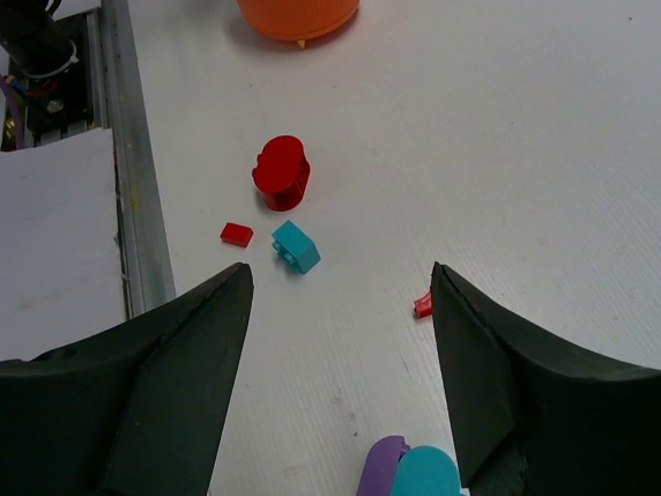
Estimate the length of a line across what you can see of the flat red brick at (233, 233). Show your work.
Actual size: about 2.8 cm
Edges: (222, 230), (251, 238)
Size in pixels = sqrt((251 - 222)^2 + (238 - 230)^2) = 30 px
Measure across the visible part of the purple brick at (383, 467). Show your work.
Actual size: about 1.9 cm
Edges: (366, 460), (394, 472)
Size in pixels = sqrt((394 - 366)^2 + (472 - 460)^2) = 30 px
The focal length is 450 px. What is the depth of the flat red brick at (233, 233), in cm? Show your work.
Depth = focal length * actual size / size in pixels = 450 * 2.8 / 30 = 42.0 cm
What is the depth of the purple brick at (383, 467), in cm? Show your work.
Depth = focal length * actual size / size in pixels = 450 * 1.9 / 30 = 28.5 cm
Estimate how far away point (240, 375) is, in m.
0.34
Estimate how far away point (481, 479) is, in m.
0.09
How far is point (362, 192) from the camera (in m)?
0.41
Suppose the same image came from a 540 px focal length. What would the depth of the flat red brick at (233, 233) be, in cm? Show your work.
Depth = focal length * actual size / size in pixels = 540 * 2.8 / 30 = 50.4 cm
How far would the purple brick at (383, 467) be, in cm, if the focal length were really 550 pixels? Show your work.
Depth = focal length * actual size / size in pixels = 550 * 1.9 / 30 = 34.8 cm
